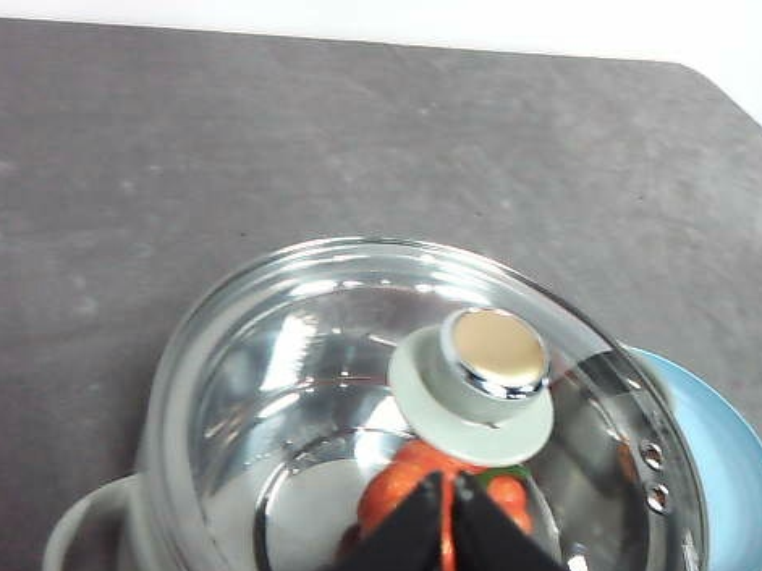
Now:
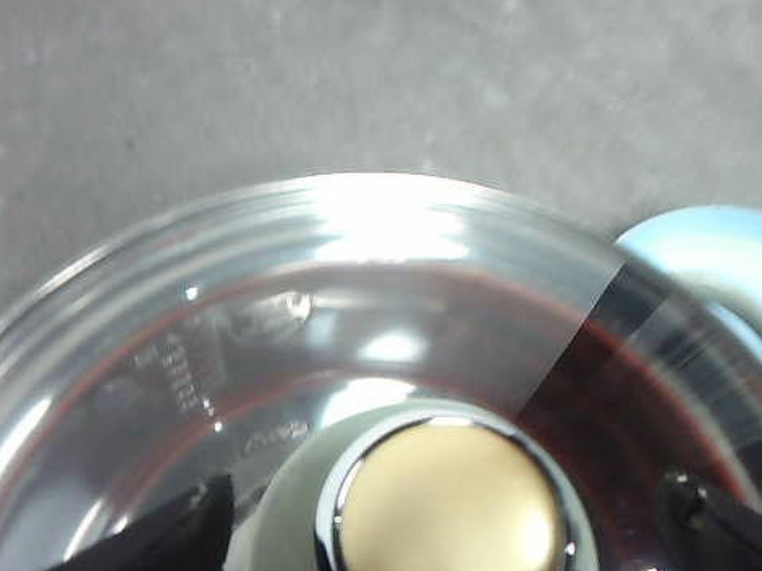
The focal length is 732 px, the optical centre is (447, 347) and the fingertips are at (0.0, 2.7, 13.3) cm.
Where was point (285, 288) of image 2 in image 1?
[380, 298]
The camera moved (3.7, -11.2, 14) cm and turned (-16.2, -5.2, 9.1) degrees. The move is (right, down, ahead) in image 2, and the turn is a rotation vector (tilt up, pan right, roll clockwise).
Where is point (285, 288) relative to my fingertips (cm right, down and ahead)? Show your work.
Match in image 1: (380, 298)
Lens distortion: small
With the camera's turn undone = (380, 298) rotated by (16.2, 5.2, -9.1) degrees = (420, 89)
Parallax in y = 89 - 288 = -199 px
Pixels from centre = 89 - 347 = -258 px
Depth = (focal length * move down - pixels from centre * move ahead) / parallax = (732 * (-11.2) - (-258) * 14) / (-199) = (-8198.4 - (-3612)) / (-199) = -4586.4 / (-199) = 23.0 cm
Right of the camera = (x - centre x) * depth / focal length = (285 - 447) * 23.0 / 732 = -5.1 cm
Down from the camera = (y - centre y) * depth / focal length = (288 - 347) * 23.0 / 732 = -1.9 cm
From the fingertips = (right, down, depth) - fingertips = (-5.1, -1.9, 23.0) - (0.0, 2.7, 13.3) = (-5.1, -4.6, 9.7) cm
Is that point where the fingertips would close? no
